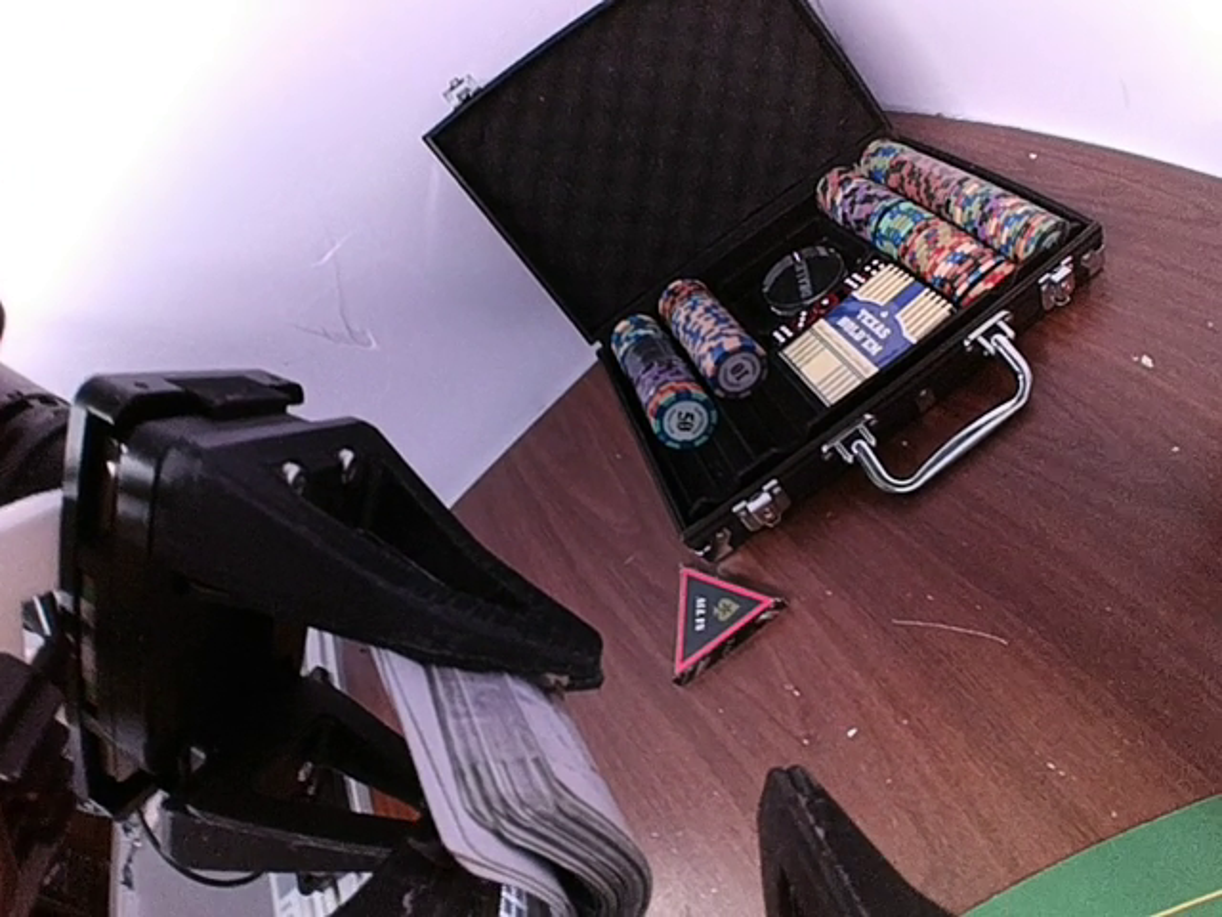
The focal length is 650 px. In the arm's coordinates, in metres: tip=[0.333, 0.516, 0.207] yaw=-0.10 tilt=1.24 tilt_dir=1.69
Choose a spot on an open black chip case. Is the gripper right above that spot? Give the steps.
Open black chip case: at (841, 325)
Where the gripper would land: (630, 801)
Offset right in the image ≈ 0.052 m
Offset up in the image ≈ 0.277 m
Image right, in the arm's axes = (cos(yaw), sin(yaw)) = (cos(-0.10), sin(-0.10)) = (0.995, -0.100)
Image up, in the arm's axes = (-sin(yaw), cos(yaw)) = (0.100, 0.995)
Move = offset right · image right + offset up · image up = 0.052 · (0.995, -0.100) + 0.277 · (0.100, 0.995) = (0.079, 0.270) m
Target = tip + move = (0.333, 0.516) + (0.079, 0.270) = (0.412, 0.786) m
Distance to move = √(0.079² + 0.270²) = 0.281 m
Lined up (within 0.02 m)? 0.281 ≥ 0.02, so no
